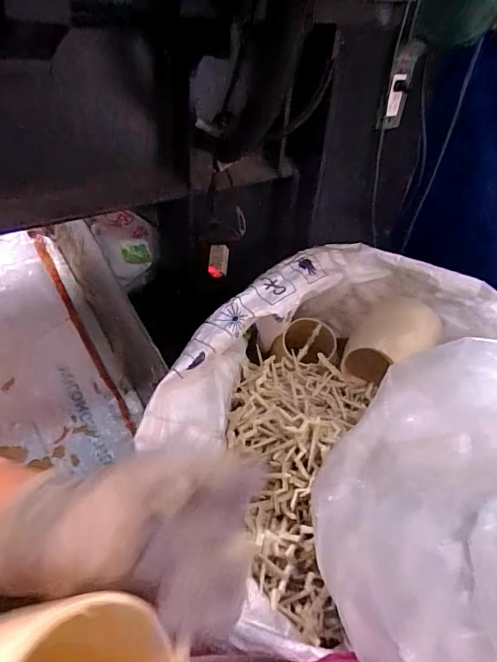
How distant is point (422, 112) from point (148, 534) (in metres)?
0.851

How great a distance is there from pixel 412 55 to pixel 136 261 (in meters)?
0.646

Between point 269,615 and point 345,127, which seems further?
point 345,127

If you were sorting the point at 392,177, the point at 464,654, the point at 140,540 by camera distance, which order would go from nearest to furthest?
the point at 140,540
the point at 464,654
the point at 392,177

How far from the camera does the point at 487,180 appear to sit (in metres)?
0.869

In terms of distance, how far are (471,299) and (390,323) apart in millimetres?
143

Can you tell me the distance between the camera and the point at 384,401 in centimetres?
50.1

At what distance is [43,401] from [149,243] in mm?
392

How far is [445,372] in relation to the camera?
47.1 centimetres

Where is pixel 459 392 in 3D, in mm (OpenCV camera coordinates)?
(229, 66, 472)

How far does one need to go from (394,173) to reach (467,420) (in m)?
0.584

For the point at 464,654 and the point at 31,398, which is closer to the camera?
the point at 464,654

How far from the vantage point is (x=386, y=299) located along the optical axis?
0.825 metres

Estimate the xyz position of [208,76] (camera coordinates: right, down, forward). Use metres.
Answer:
(-0.053, -0.338, 0.581)

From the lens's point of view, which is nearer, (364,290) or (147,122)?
(147,122)

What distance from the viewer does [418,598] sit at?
351 millimetres

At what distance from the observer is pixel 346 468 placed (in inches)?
18.59

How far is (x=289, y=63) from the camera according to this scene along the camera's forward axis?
559 millimetres

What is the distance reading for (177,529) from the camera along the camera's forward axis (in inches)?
7.82

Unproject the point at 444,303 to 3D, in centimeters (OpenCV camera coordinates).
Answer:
(35.0, -4.9, 77.8)

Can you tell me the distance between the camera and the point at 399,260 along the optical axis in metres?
0.785

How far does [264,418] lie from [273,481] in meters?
0.091

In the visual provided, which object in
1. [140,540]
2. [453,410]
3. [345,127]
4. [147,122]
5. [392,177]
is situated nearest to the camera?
[140,540]
